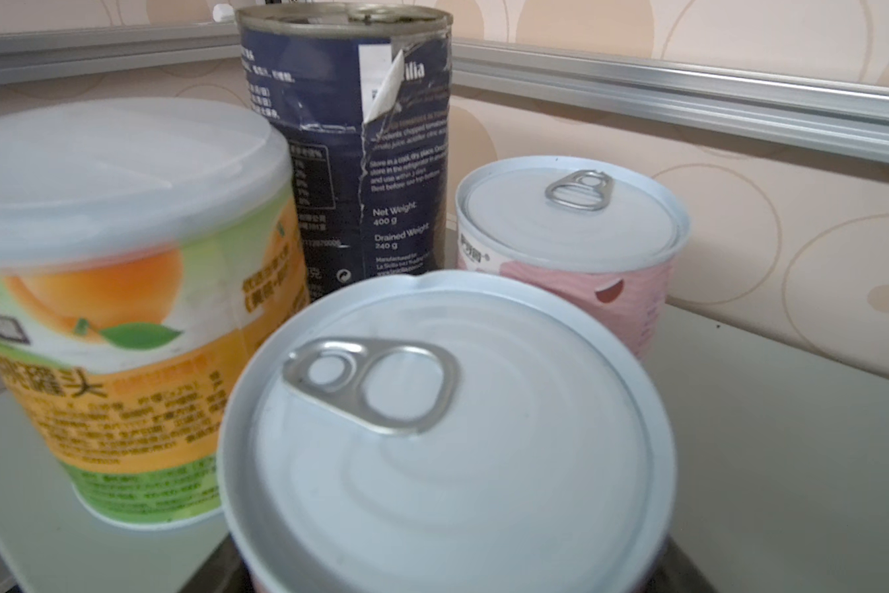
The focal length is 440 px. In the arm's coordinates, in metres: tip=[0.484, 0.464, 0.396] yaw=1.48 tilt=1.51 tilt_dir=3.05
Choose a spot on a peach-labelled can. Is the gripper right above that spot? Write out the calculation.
Peach-labelled can: pixel (450, 467)
Where the gripper would land: (441, 521)
Gap right in the picture ≈ 0.001 m
Gap up in the picture ≈ -0.012 m (measured in the arm's xy plane; from this camera angle, the point appears above the landing spot)
Picture right, in the arm's axes = (cos(yaw), sin(yaw)) = (cos(1.48), sin(1.48)) = (0.091, 0.996)
Picture up, in the arm's axes = (-sin(yaw), cos(yaw)) = (-0.996, 0.091)
Move = gap right × picture right + gap up × picture up = 0.001 × (0.091, 0.996) + (-0.012) × (-0.996, 0.091) = (0.012, 0.000) m
New position = tip + move = (0.484, 0.464) + (0.012, 0.000) = (0.496, 0.464) m
Length of the move = √(0.012² + 0.000²) = 0.012 m
Lined up (within 0.02 m)? 0.012 < 0.02, so yes
